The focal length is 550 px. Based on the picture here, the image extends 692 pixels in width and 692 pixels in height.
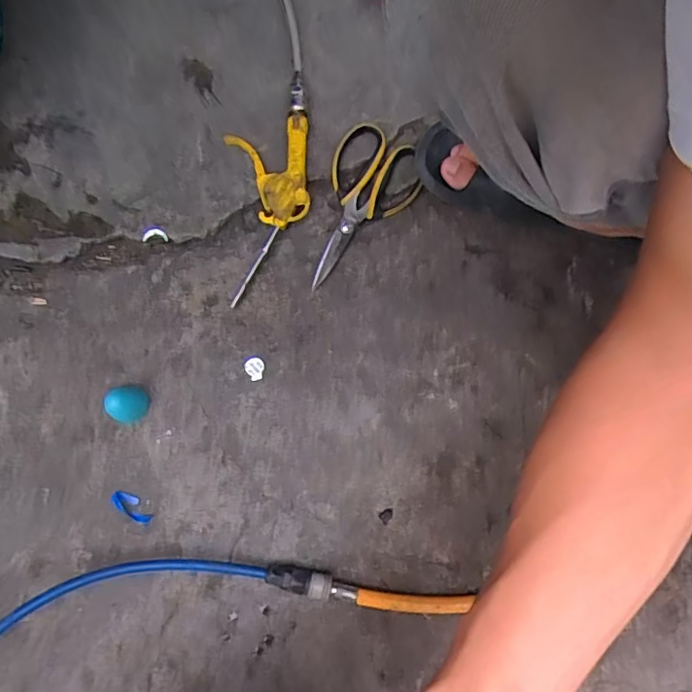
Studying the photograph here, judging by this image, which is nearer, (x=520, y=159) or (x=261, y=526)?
(x=520, y=159)

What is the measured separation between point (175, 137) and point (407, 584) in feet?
1.888

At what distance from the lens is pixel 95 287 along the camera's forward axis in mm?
628

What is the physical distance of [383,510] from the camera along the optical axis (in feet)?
1.882

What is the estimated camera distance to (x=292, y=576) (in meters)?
0.544

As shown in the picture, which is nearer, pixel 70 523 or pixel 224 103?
pixel 70 523

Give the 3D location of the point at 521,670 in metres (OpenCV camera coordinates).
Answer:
(0.091, 0.167, 0.284)

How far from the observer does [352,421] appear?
588mm

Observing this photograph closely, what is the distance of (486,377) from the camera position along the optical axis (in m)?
0.586

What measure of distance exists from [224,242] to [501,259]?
1.026 feet

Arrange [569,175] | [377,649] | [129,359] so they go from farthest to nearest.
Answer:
[129,359] > [377,649] > [569,175]

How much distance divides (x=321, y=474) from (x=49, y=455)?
0.297 m

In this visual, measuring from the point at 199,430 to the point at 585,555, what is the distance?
0.421m

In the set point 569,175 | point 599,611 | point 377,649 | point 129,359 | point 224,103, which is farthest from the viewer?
point 224,103

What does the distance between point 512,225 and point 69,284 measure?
1.651 ft

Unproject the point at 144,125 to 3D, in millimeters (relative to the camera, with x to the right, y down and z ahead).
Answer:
(-250, -273, 682)

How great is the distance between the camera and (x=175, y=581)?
57.3cm

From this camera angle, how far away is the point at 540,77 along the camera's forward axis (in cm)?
21.2

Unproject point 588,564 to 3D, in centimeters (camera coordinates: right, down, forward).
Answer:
(12.5, 11.2, 28.4)

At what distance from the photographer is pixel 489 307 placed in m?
0.600

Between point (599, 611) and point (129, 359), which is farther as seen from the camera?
point (129, 359)

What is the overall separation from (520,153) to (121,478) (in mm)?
518

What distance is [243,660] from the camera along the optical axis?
0.559 m
